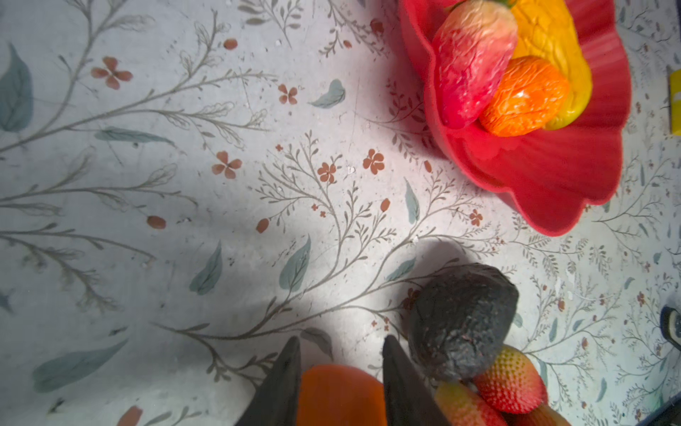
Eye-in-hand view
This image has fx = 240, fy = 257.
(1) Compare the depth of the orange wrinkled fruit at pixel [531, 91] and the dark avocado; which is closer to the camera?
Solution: dark avocado
